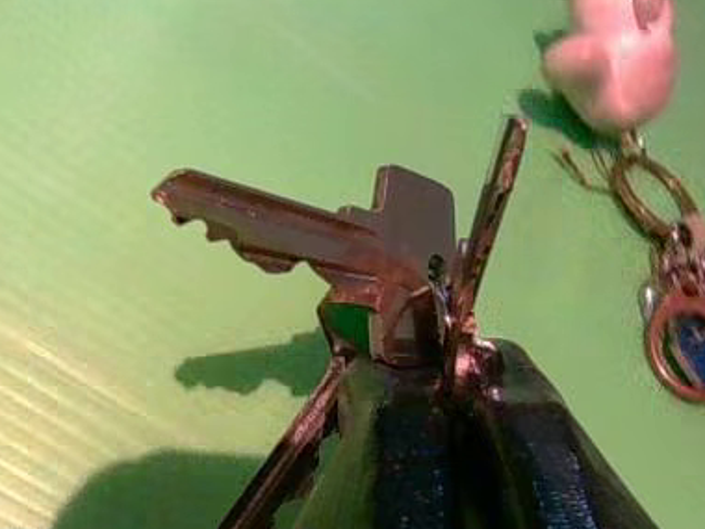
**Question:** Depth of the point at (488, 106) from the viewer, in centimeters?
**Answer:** Estimated at 17.6 centimeters.

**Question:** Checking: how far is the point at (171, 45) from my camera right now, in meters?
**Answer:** Somewhere near 0.146 meters.

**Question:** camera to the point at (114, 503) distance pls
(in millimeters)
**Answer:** Roughly 106 millimeters.

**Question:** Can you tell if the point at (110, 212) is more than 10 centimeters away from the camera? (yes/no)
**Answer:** yes

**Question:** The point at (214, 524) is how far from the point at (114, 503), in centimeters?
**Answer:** 1.5 centimeters

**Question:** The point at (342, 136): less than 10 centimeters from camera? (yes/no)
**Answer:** no

